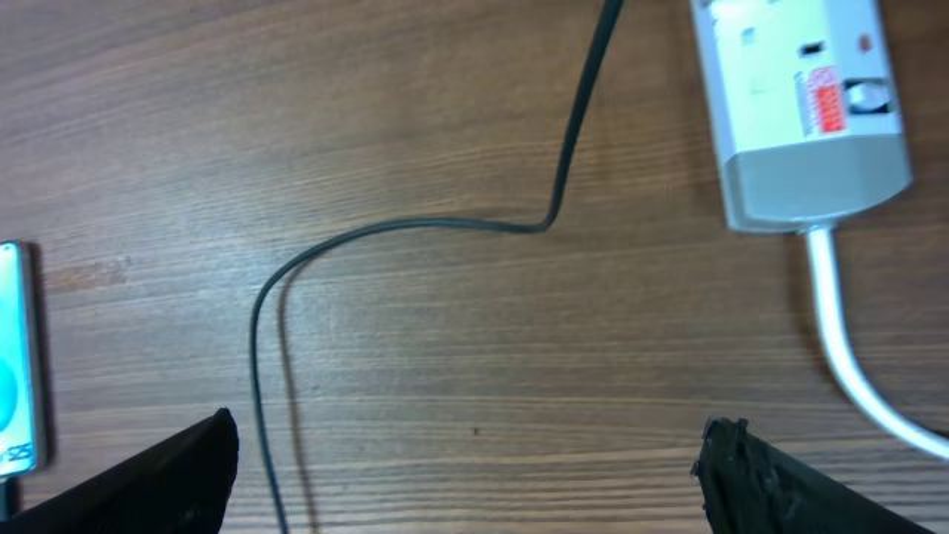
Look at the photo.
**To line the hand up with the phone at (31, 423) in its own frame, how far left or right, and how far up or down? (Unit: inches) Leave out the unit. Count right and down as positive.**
(-10.5, 5.4)

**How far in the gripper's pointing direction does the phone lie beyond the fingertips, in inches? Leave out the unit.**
5.9

